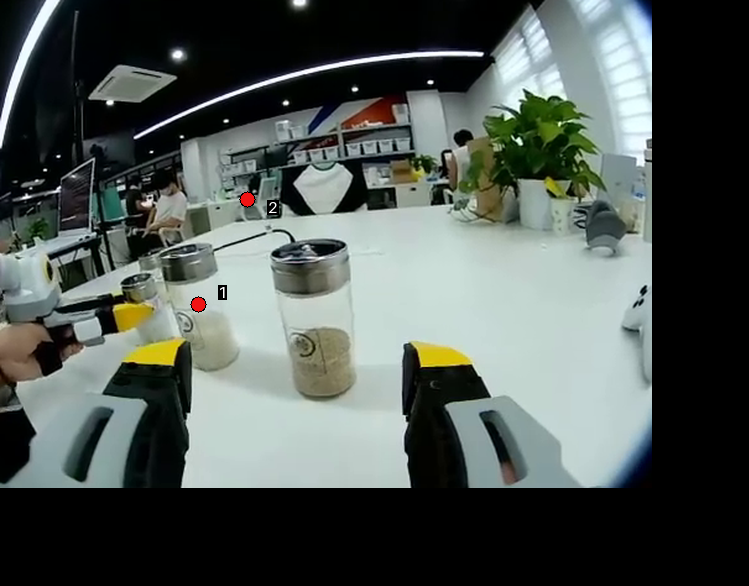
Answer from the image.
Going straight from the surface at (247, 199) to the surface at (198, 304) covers 378.0 centimeters.
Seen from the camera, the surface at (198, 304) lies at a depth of 20.7 centimeters.
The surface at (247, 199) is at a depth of 375.9 centimeters.
